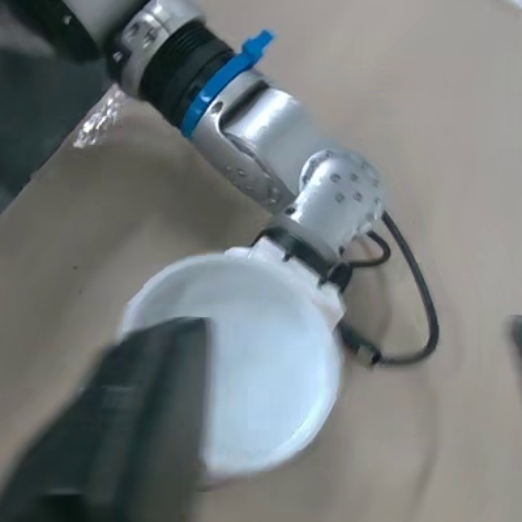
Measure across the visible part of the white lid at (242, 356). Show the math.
True size ≈ 7.2 cm
Opposite edges: (183, 260), (299, 449)
Apparent size = sqrt((299 - 183)^2 + (449 - 260)^2) = 222 px
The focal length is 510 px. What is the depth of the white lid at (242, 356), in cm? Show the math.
Distance = focal length * true size / apparent size = 510 * 7.2 / 222 = 16.5 cm
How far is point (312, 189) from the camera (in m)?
0.30
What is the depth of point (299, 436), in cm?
16.0
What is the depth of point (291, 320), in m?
0.18
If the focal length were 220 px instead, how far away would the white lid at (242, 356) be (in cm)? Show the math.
Distance = focal length * true size / apparent size = 220 * 7.2 / 222 = 7.1 cm
